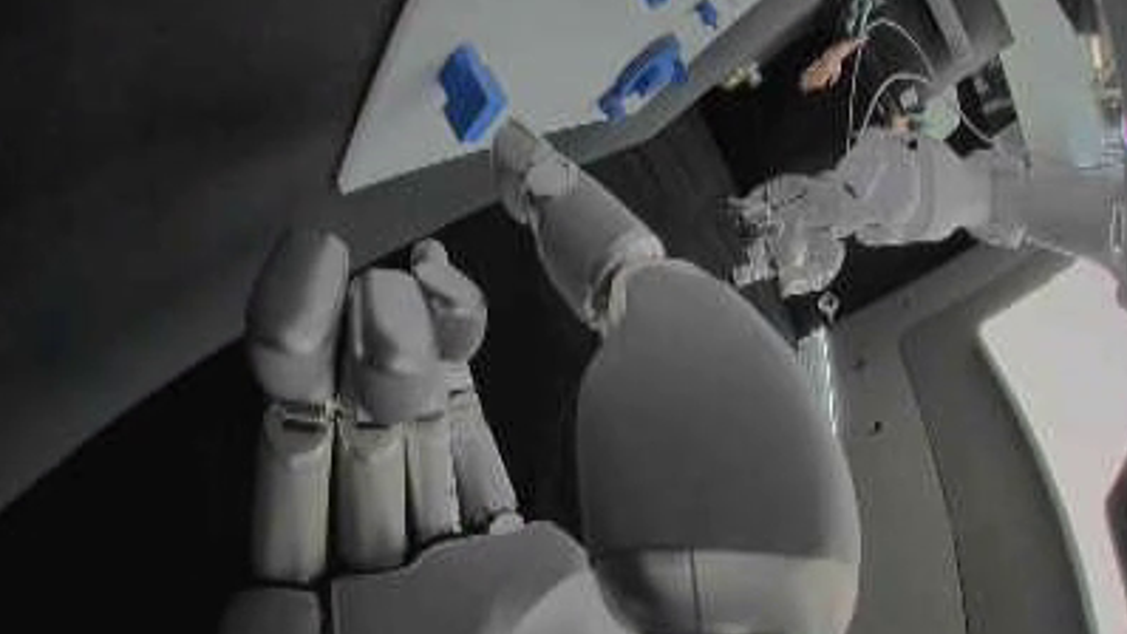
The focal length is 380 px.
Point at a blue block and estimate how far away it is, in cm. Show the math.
Position in the image: (477, 97)
Endpoints: (446, 106), (493, 80)
Size in pixels = √((493 - 446)² + (106 - 80)²) = 54 px
Real size ≈ 2.0 cm
Depth = focal length × real size / size in pixels = 380 × 2.0 / 54 = 14.1 cm
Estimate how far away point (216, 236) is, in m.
0.13
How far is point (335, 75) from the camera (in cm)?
11.2
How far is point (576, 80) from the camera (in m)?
0.24
